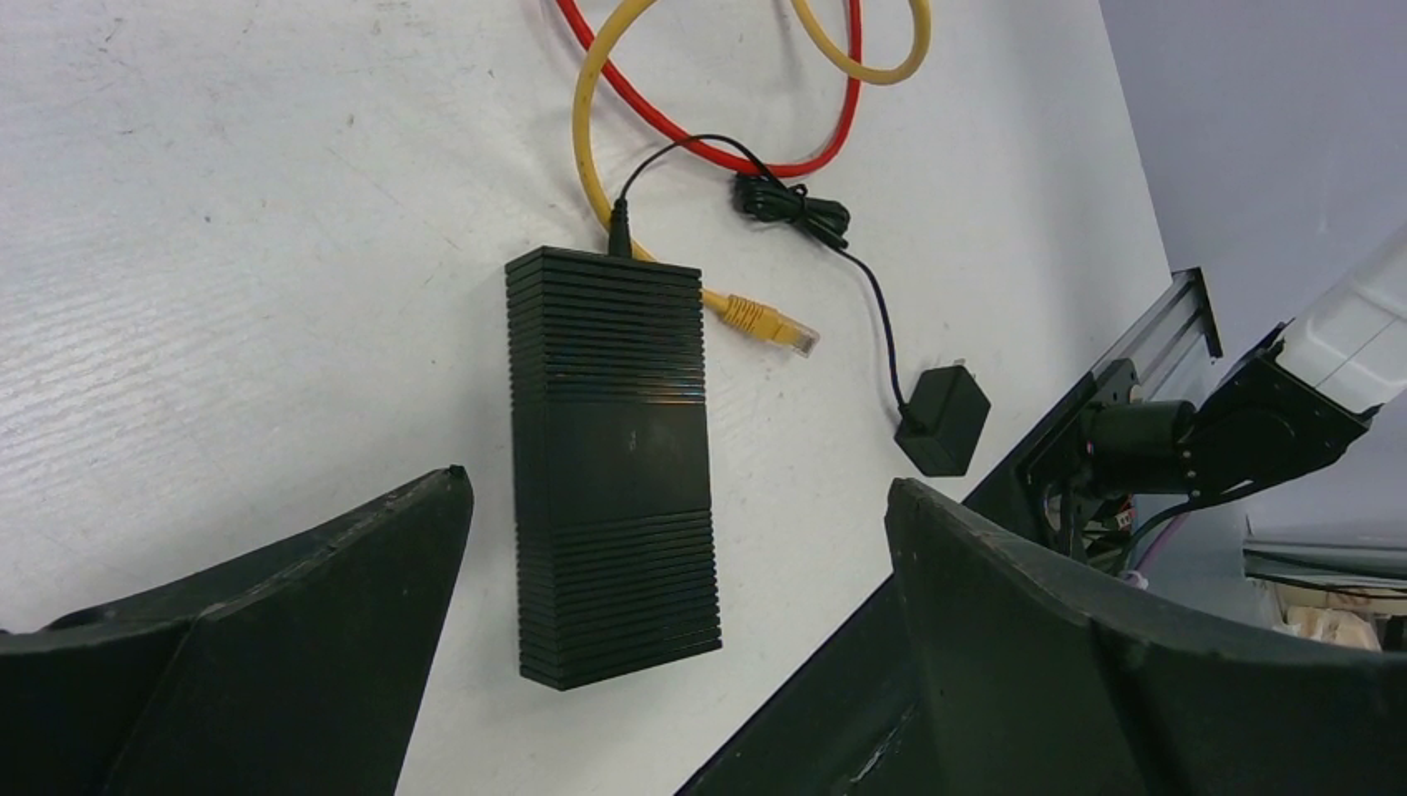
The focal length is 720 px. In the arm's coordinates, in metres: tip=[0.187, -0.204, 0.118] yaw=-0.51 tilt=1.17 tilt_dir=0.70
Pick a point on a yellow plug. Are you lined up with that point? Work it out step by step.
Yellow plug: pixel (749, 315)
Spot straight below the gripper: (471, 497)
Gap right in the image ≈ 0.110 m
Gap up in the image ≈ 0.078 m
Image right, in the arm's axes = (cos(yaw), sin(yaw)) = (cos(-0.51), sin(-0.51)) = (0.873, -0.488)
Image up, in the arm's axes = (-sin(yaw), cos(yaw)) = (0.488, 0.873)
Move = gap right * image right + gap up * image up = 0.110 * (0.873, -0.488) + 0.078 * (0.488, 0.873) = (0.134, 0.014) m
New position = tip + move = (0.187, -0.204) + (0.134, 0.014) = (0.321, -0.190) m
Length of the move = sqrt(0.134^2 + 0.014^2) = 0.135 m
Lined up (within 0.02 m)? 0.135 >= 0.02, so no
